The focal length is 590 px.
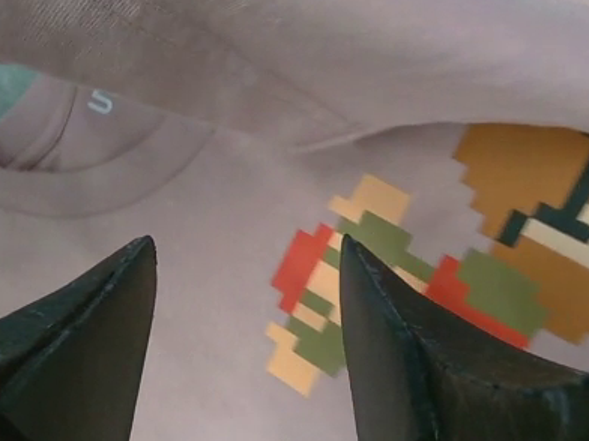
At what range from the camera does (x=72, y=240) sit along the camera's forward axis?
285 mm

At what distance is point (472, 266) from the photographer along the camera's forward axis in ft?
0.757

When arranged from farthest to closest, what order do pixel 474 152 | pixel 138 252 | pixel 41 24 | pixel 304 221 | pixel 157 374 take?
pixel 157 374 > pixel 304 221 > pixel 474 152 > pixel 138 252 > pixel 41 24

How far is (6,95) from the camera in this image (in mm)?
292

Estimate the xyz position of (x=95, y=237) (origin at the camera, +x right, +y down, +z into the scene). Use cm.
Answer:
(-9.6, 0.8, 28.1)

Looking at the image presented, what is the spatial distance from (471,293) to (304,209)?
0.073 meters

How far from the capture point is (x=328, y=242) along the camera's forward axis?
0.247 m

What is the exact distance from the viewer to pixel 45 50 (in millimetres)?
107

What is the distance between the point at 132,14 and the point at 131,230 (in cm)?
17.9

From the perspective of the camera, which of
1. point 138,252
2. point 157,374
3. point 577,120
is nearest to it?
point 138,252

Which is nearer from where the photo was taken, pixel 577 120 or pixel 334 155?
pixel 577 120

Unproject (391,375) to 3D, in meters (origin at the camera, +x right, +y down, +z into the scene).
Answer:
(0.014, 0.023, 0.088)

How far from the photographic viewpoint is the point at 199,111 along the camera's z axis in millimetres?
144

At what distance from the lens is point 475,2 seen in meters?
0.136

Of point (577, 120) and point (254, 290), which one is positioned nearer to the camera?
point (577, 120)

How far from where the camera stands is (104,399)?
0.105 meters

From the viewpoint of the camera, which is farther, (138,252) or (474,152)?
(474,152)

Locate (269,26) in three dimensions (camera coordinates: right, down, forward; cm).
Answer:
(-0.5, -4.1, 12.1)

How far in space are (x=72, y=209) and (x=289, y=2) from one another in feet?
0.662

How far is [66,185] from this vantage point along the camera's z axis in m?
0.284

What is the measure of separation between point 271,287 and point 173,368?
63mm

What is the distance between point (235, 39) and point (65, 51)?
0.035 m

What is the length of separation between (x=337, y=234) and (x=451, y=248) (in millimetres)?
45
